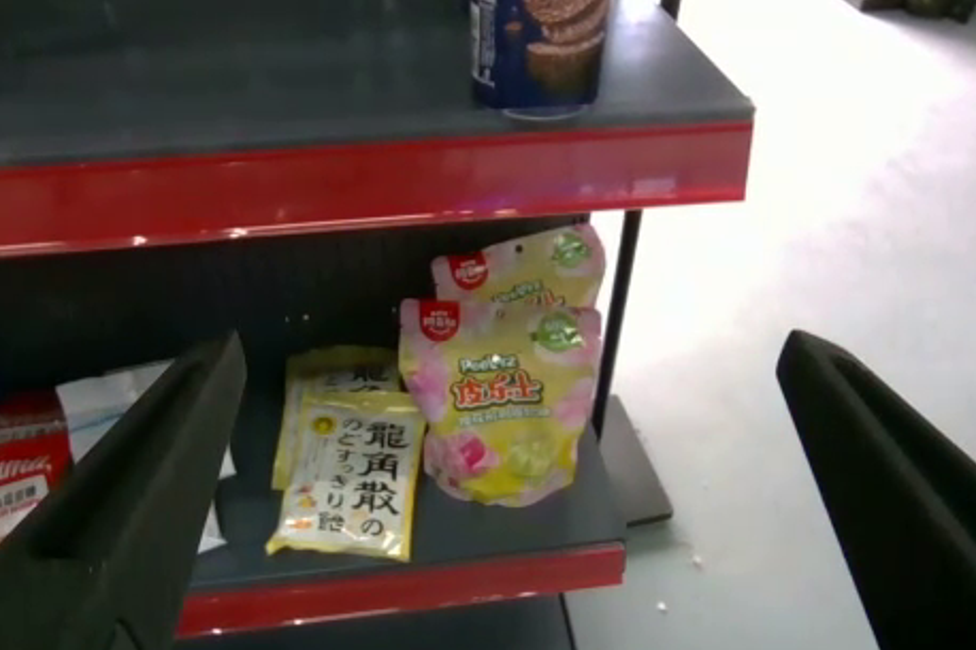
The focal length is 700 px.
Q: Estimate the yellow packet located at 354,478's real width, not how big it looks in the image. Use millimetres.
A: 120 millimetres
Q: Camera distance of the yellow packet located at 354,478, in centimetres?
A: 69.7 centimetres
